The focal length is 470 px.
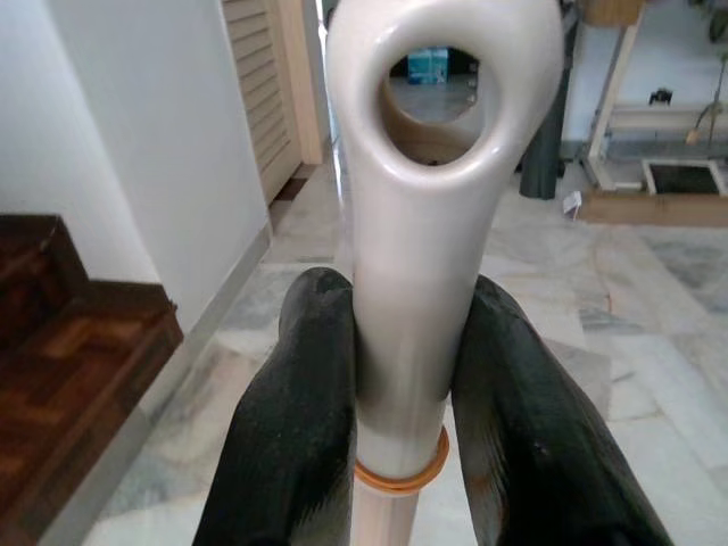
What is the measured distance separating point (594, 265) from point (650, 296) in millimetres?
167

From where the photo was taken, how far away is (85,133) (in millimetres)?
782

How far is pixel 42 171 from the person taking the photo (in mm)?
832

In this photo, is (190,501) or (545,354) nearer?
(545,354)

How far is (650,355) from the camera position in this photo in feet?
3.307

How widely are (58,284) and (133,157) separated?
0.322 m

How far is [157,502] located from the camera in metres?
0.803

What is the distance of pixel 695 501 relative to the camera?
0.770m

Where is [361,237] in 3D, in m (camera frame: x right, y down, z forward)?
(-0.001, -0.005, 0.070)

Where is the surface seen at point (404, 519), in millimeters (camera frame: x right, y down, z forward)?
(9, 65, 121)

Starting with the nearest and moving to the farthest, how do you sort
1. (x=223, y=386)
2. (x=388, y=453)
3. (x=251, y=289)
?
(x=388, y=453)
(x=223, y=386)
(x=251, y=289)

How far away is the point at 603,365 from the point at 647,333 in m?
0.163

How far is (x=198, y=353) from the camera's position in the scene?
1067 mm

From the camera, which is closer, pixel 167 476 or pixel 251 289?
pixel 167 476

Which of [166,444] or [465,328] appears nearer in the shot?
[465,328]

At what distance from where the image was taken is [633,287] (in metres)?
1.200

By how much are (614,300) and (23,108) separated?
129.8 centimetres

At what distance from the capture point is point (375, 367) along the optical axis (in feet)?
0.273

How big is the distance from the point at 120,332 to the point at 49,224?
9.56 inches

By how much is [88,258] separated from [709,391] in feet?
4.140

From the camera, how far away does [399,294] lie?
2.81 inches

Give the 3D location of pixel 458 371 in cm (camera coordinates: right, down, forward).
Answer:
(1.7, 1.9, 8.7)

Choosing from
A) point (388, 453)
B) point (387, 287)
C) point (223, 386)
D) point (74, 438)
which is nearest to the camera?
point (387, 287)
